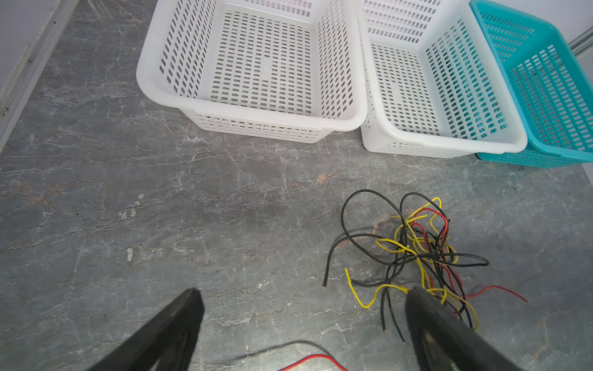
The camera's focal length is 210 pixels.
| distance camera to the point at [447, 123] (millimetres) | 430 |
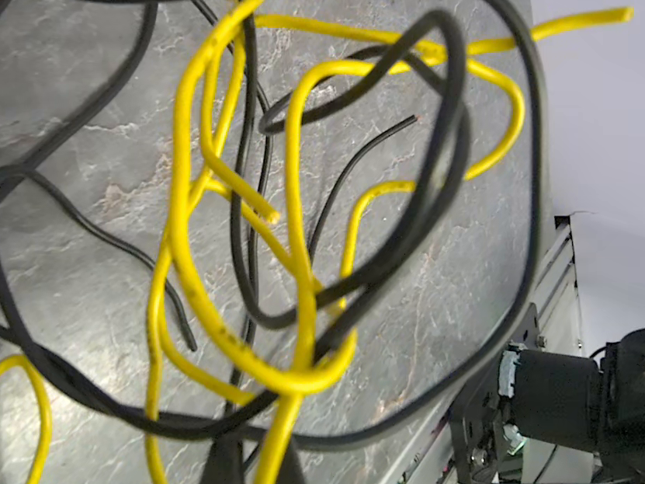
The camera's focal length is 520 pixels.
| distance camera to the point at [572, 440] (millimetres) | 434 |
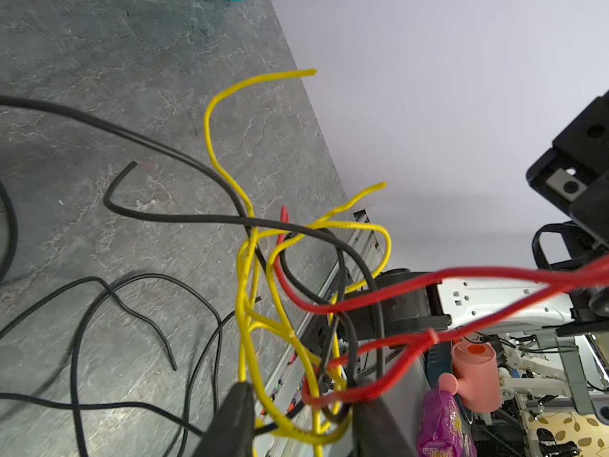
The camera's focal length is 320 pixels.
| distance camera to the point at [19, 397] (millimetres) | 169 |
